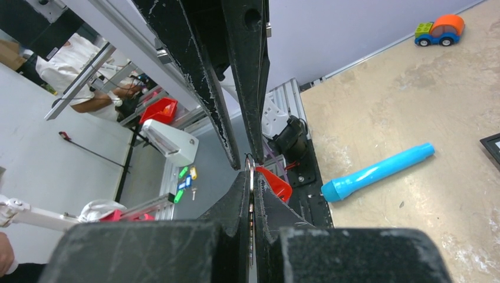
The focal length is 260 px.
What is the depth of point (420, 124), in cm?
56.2
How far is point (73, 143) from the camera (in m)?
2.501
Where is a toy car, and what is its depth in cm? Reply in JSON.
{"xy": [441, 32], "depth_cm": 61.3}
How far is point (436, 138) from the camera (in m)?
0.528
